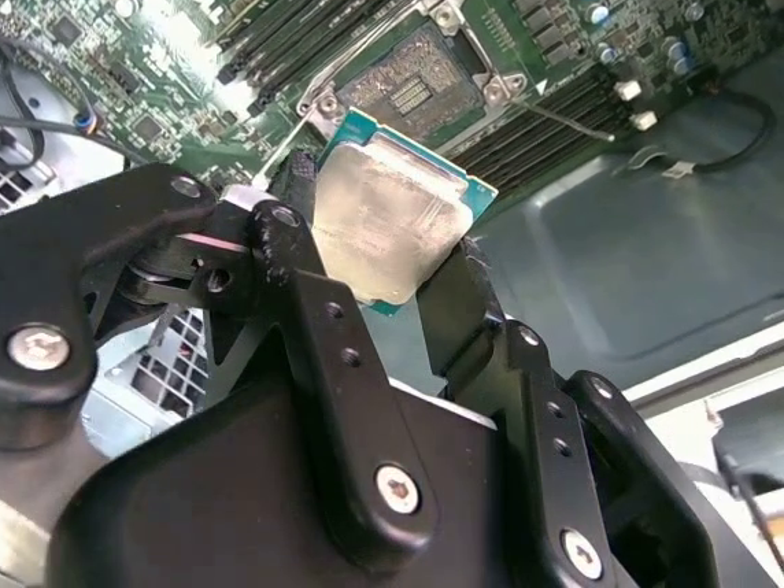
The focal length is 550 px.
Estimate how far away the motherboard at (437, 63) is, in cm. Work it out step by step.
Physical size ≈ 34.3 cm
Edges: (62, 63), (749, 63)
Apparent size = 749 − 62 = 687 px
Depth = focal length × physical size / apparent size = 550 × 34.3 / 687 = 27.5 cm
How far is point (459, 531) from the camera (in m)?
0.070
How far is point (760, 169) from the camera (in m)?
0.226
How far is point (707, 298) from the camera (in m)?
0.205
